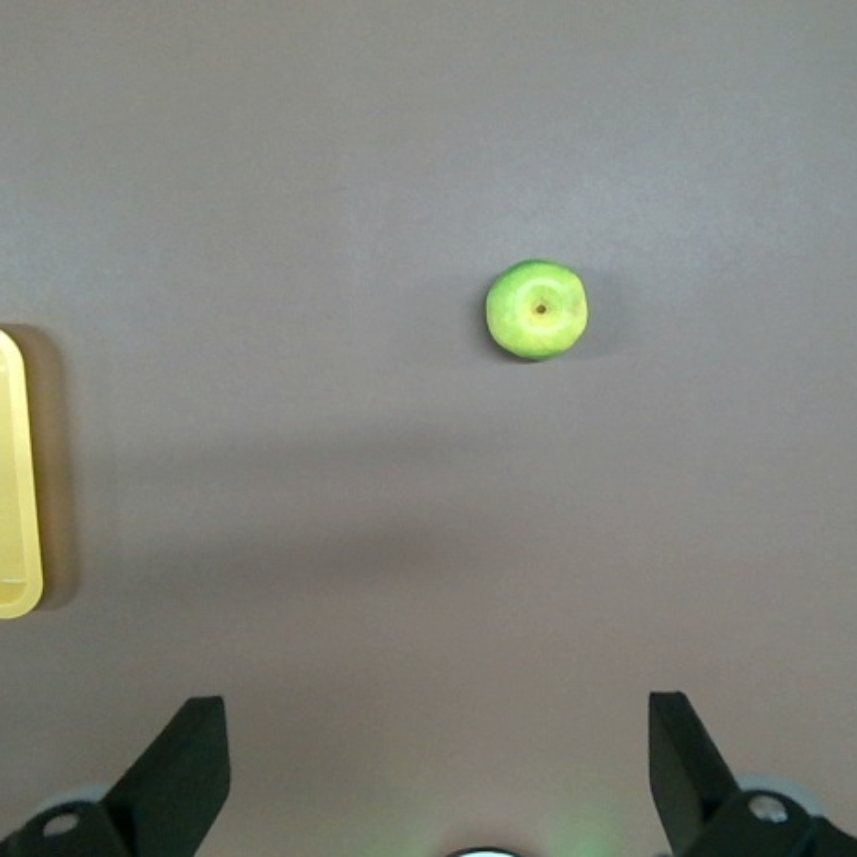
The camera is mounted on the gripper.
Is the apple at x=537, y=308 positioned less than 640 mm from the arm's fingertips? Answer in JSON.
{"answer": true}

